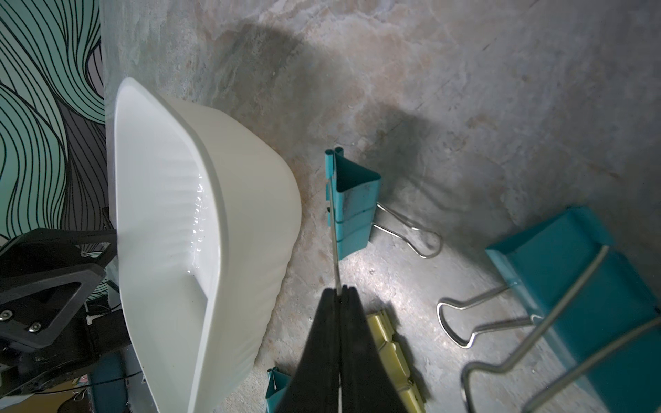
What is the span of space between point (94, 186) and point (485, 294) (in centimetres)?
78.3

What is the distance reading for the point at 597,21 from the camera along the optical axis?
7.2cm

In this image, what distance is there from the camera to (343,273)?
135 mm

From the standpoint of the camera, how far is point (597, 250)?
7.0 centimetres

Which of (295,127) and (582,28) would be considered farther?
(295,127)

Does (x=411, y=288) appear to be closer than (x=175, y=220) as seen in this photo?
Yes

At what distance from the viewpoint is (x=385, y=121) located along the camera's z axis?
0.112 m

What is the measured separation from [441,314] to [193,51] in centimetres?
27.7

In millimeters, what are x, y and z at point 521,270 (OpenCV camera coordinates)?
(56, 19, 71)

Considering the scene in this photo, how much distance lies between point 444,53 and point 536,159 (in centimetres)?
5.2

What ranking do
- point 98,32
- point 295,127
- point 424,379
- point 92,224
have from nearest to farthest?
point 424,379
point 295,127
point 98,32
point 92,224

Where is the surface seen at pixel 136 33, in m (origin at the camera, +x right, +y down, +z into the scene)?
(-0.255, -0.202, 0.295)

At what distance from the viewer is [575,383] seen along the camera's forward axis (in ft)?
0.265

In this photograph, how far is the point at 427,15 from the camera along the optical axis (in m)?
0.099

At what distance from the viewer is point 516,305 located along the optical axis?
8.9cm

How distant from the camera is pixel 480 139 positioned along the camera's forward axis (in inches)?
3.59

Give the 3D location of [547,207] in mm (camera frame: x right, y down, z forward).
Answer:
(74, 1, 82)

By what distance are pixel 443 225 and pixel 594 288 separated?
46mm

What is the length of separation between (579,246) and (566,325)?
2.2cm

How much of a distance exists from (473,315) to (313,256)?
89mm

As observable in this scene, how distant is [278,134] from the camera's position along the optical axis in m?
0.157

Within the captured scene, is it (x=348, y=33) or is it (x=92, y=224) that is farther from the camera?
(x=92, y=224)

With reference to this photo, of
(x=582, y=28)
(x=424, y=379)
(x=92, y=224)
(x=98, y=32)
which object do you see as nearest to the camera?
(x=582, y=28)
